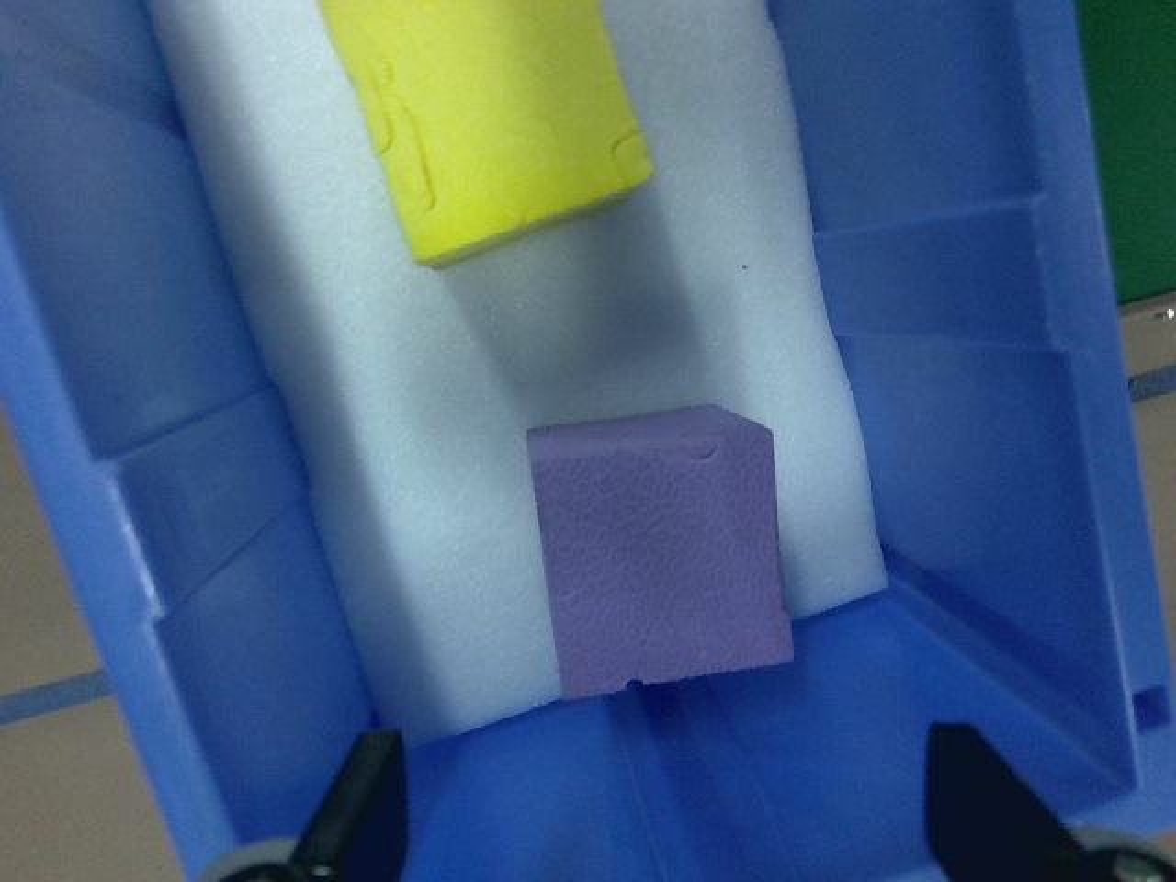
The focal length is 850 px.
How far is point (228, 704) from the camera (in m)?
0.177
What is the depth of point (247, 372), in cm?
23.4
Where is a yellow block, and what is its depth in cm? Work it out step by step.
Pixel: (489, 113)
Endpoints: (370, 136), (614, 55)
Span in pixels = sqrt((614 - 370)^2 + (136 - 55)^2) = 257 px
Physical span ≈ 5.7 cm
Distance from the camera = focal length * physical span / span in pixels = 850 * 5.7 / 257 = 18.9 cm
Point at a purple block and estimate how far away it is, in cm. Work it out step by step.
Pixel: (658, 554)
Endpoints: (545, 565), (778, 533)
Span in pixels = sqrt((778 - 545)^2 + (565 - 533)^2) = 235 px
Physical span ≈ 5.7 cm
Distance from the camera = focal length * physical span / span in pixels = 850 * 5.7 / 235 = 20.6 cm
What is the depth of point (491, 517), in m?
0.262
